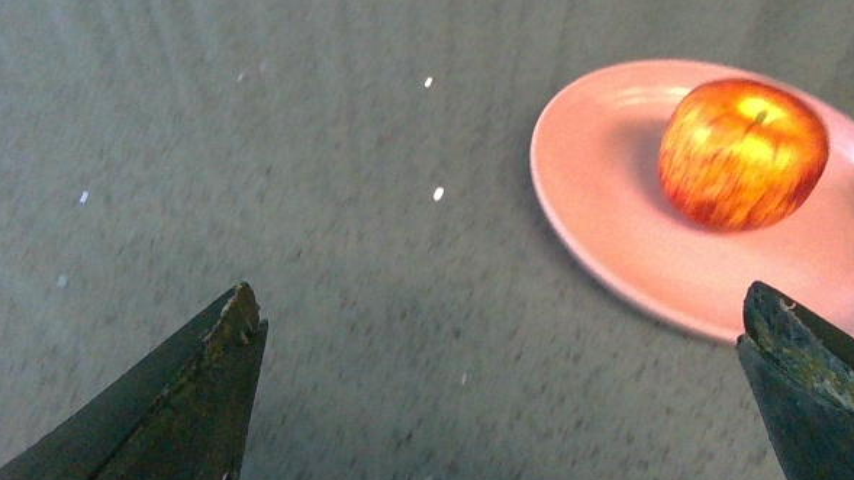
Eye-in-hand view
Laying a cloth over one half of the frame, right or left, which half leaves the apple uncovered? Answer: left
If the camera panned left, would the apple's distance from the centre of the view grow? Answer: yes
